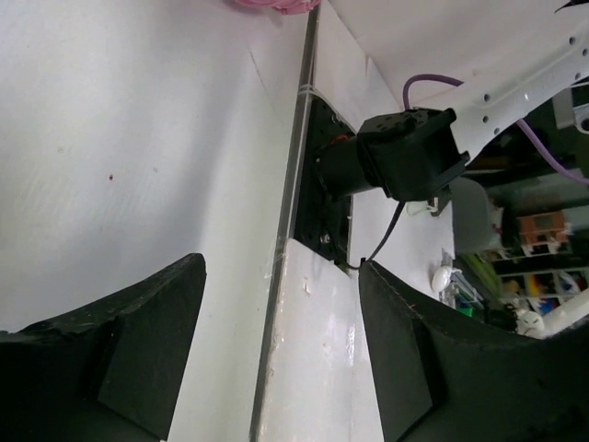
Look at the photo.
### Where along the depth axis is the surface at (172, 28), counting from the camera? No need to be exact.
approximately 302 mm

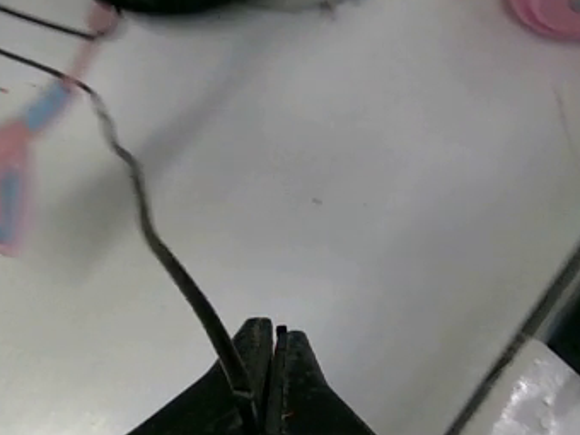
### Where along the depth axis is the surface at (239, 236), counting from the camera? No need to be exact.
approximately 447 mm

